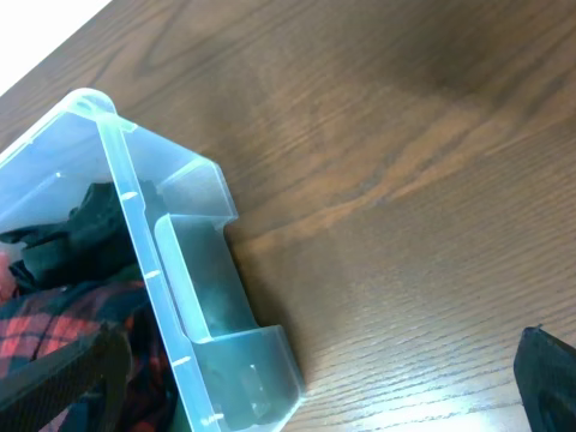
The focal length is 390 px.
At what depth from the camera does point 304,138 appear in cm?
33.7

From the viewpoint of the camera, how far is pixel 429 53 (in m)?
0.29

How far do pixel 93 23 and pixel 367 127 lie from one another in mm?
367

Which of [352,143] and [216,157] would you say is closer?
[352,143]

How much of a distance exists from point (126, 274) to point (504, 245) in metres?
0.31

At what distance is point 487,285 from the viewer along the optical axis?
0.860ft

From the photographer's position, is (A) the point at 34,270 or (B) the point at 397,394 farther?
(A) the point at 34,270

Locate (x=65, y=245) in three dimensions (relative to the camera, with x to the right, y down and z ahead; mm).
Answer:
(-192, 25, 354)

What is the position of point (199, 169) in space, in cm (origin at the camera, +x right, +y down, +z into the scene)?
(-7.9, -4.2, 36.1)

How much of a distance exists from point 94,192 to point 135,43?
198 millimetres

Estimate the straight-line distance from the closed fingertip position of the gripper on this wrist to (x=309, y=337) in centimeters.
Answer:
23.8

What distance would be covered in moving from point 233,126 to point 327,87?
9.8 cm

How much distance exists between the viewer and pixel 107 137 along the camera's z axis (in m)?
0.25

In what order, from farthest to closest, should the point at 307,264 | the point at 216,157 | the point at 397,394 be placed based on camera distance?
the point at 216,157
the point at 307,264
the point at 397,394

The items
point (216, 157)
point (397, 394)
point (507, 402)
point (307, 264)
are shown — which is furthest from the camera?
point (216, 157)

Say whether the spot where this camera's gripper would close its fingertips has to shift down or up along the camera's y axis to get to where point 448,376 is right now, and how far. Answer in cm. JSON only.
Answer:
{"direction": "down", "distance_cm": 8.1}

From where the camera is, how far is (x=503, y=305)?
0.26 m

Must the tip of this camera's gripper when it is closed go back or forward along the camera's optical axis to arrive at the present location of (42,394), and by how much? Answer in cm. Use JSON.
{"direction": "back", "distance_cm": 2.2}

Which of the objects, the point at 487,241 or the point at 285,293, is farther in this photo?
the point at 285,293

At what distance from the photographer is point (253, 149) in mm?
360

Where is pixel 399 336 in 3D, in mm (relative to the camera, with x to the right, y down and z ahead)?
(84, 91, 289)

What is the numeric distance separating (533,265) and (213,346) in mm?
218

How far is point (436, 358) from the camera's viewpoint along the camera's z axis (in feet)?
0.90

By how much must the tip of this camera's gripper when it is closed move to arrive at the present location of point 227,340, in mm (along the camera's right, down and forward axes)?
(-48, 48, 170)

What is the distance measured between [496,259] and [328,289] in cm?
13.0

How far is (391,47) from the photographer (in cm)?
30.5

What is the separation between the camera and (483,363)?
260mm
